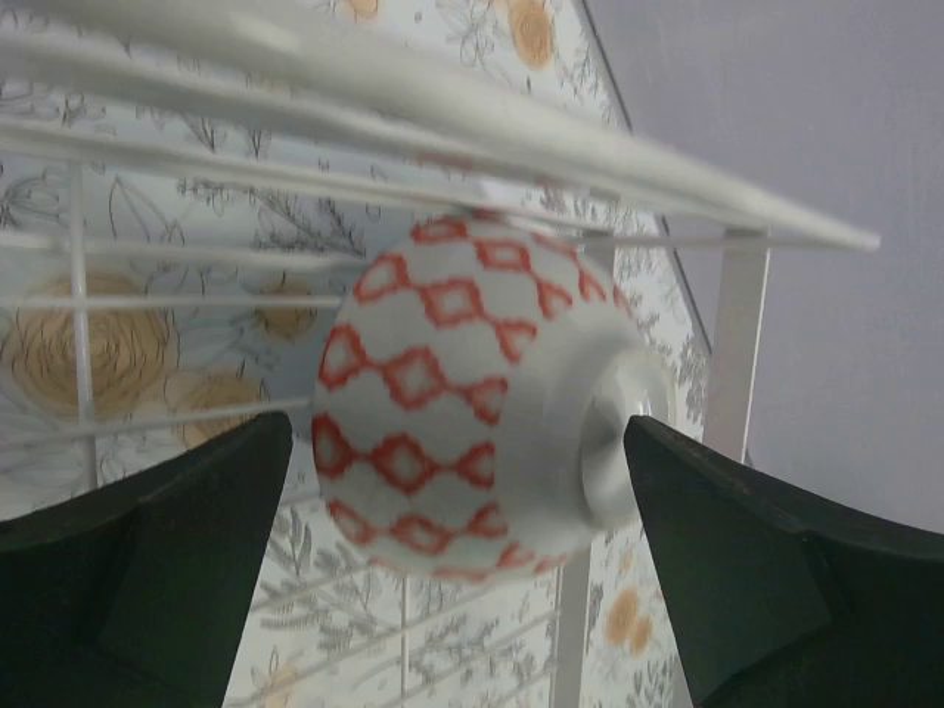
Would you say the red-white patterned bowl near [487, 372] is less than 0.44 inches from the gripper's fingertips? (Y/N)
N
